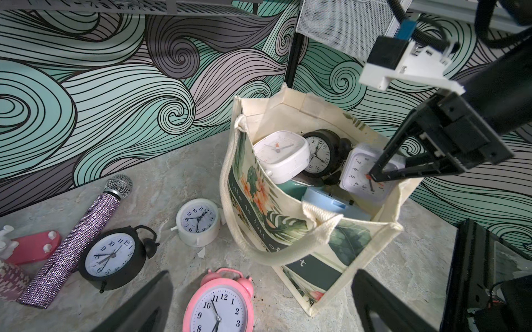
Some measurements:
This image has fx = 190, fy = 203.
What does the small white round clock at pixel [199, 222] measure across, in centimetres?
9.2 cm
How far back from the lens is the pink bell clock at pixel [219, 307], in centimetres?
30.4 cm
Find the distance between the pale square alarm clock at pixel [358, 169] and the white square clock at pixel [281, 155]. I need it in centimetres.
12.1 cm
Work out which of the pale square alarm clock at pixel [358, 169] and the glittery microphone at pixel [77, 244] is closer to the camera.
The pale square alarm clock
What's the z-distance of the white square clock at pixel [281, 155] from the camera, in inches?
12.6 in
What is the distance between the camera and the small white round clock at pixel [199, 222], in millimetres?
387 mm
